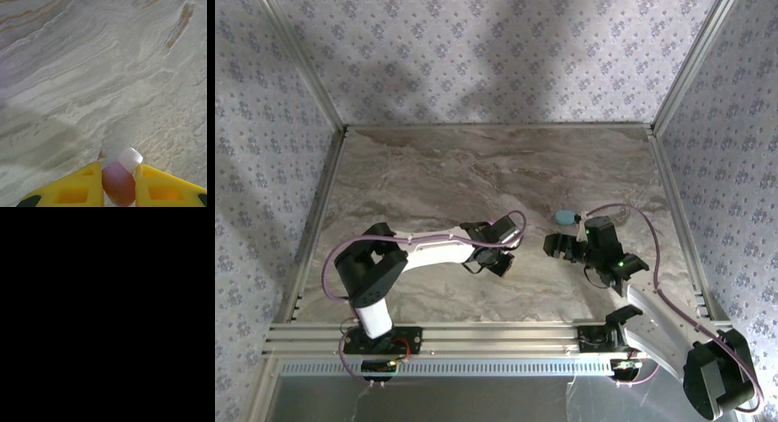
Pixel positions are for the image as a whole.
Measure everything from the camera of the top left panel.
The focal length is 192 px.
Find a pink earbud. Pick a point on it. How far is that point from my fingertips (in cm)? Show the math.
Where the fingertips would meet: pixel (117, 175), depth ≈ 9.3 cm
Pink earbud: pixel (120, 186), depth ≈ 8.2 cm
Ahead = object depth − fingertip depth = 8.2 − 9.3 = -1.1 cm
Right of the fingertips ≈ 0.1 cm
Down from the fingertips ≈ 0.1 cm
Straight-line distance = √(ahead² + right² + down²) = √((-1.1)² + 0.1² + 0.1²) = 1.1 cm
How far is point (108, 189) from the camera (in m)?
0.084
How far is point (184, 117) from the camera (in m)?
0.103
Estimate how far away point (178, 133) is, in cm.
10.4
